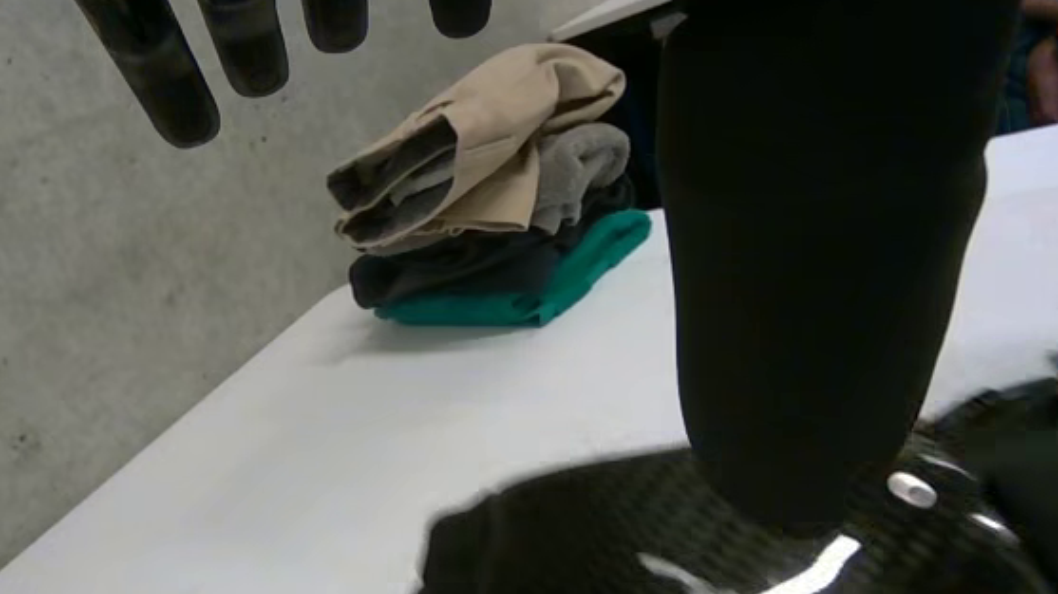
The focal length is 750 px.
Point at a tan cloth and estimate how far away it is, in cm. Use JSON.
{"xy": [481, 128], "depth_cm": 52.4}
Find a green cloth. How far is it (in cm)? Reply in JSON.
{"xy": [620, 232], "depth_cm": 68.5}
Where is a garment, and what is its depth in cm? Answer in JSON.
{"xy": [472, 262], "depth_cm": 60.8}
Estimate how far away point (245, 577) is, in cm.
44.9
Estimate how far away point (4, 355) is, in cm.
63.2
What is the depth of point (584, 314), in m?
0.603
